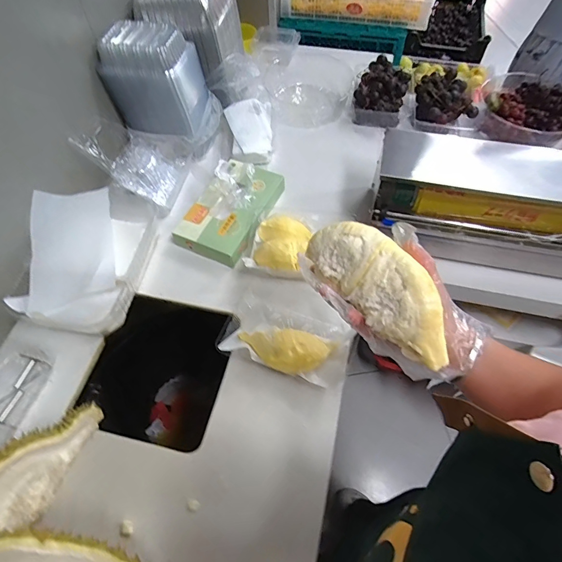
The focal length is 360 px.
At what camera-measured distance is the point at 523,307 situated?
2.261 ft

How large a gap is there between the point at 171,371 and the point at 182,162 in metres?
0.705

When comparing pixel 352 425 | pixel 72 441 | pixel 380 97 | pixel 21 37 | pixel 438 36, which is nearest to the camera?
pixel 72 441

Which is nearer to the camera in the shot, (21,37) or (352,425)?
(21,37)

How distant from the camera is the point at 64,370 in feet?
2.032

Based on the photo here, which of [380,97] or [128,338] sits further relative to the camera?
[128,338]

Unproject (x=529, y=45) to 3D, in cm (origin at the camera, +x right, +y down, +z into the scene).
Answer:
(78.6, -74.2, 113.0)

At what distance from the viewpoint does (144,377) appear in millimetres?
1181

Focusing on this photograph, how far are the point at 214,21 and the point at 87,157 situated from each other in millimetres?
401

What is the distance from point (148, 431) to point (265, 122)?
0.978 metres

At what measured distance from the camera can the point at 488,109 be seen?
847 mm

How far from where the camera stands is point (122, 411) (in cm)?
113.4

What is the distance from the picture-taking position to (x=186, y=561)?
1.544 feet

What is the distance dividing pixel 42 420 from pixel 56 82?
1.990ft

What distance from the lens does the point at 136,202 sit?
78.9cm

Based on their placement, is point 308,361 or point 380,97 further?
point 380,97

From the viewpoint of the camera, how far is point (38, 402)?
59.8cm

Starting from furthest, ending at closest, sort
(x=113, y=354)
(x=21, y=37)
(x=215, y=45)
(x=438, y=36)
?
(x=438, y=36)
(x=113, y=354)
(x=215, y=45)
(x=21, y=37)

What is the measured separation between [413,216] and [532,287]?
27.4cm

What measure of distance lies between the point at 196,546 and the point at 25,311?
45.0 cm

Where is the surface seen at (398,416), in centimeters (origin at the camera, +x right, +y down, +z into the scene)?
(41.9, 48.3, 125.0)

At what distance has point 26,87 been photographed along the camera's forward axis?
0.644 metres

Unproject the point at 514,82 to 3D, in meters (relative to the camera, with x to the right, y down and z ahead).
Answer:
(0.631, -0.536, 0.965)
